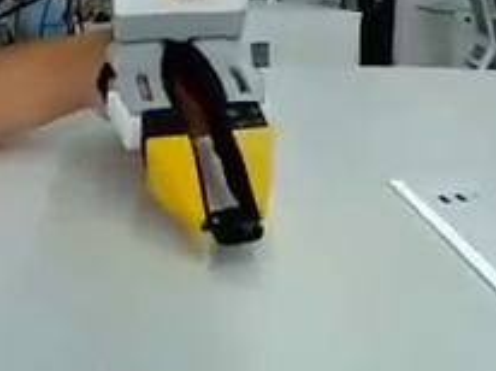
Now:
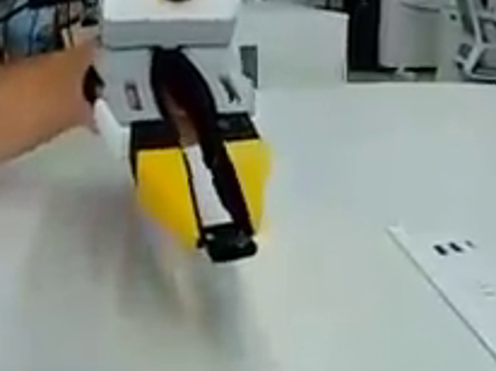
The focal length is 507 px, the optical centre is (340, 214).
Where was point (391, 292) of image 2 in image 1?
[394, 238]
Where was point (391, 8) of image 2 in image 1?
[405, 10]
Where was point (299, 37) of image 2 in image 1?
[312, 34]
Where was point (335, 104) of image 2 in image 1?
[346, 82]
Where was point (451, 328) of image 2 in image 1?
[458, 272]
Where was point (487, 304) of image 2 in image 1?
out of view
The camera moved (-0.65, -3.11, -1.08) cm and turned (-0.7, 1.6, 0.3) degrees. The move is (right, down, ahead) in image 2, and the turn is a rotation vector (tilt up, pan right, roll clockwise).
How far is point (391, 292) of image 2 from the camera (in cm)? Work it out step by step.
In image 1: (394, 238)
Lens distortion: small
With the camera's turn undone = (394, 238) rotated by (0.7, -1.6, -0.3) degrees = (380, 231)
Disparity in y = 231 - 292 = -61 px
Pixels from centre = 231 - 214 = 17 px
Depth = (focal length × move down - pixels from centre × move ahead) / disparity = (507 × (-3.11) - 17 × (-1.08)) / (-61) = (-1576.77 - (-18.36)) / (-61) = -1558.41 / (-61) = 25.5 cm
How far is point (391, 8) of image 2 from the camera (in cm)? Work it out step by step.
In image 1: (405, 10)
Lens distortion: too large to triangulate
Depth by eye ≈ 437.6 cm
